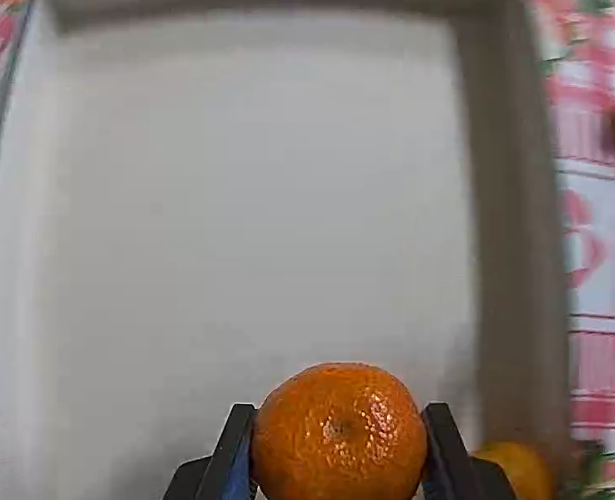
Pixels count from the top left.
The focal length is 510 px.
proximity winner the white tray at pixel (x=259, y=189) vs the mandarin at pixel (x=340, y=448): The mandarin
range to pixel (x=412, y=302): 18 centimetres
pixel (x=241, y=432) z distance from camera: 10 centimetres
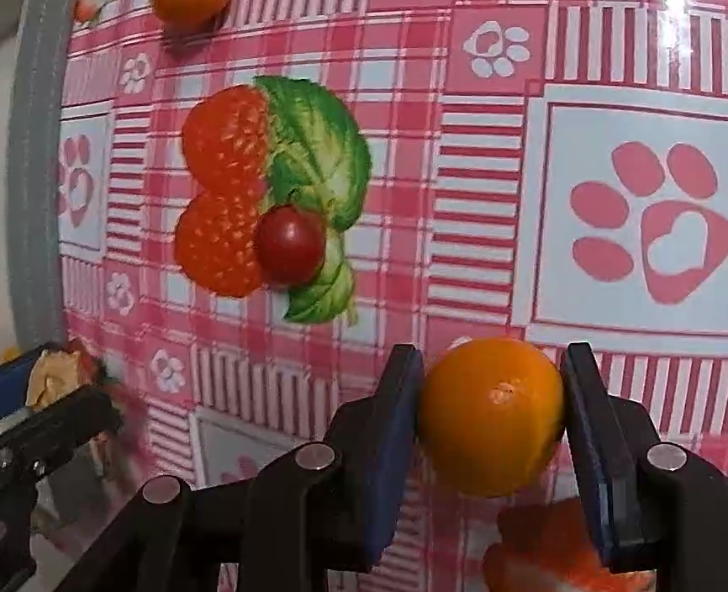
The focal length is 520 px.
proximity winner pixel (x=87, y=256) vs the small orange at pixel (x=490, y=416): The small orange at pixel (x=490, y=416)
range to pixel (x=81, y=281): 23 centimetres
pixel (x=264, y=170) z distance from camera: 18 centimetres
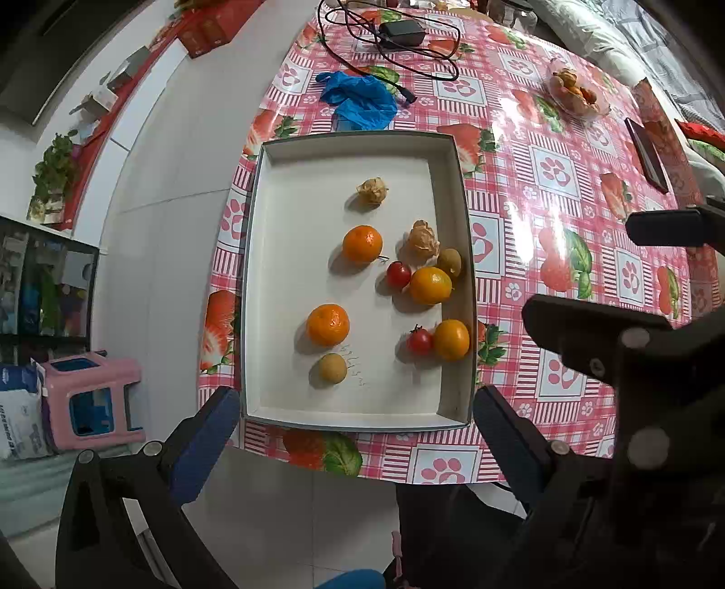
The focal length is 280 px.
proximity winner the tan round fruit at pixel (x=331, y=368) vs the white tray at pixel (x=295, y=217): The tan round fruit
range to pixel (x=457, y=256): 23 centimetres
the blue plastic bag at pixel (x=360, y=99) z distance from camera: 28 centimetres
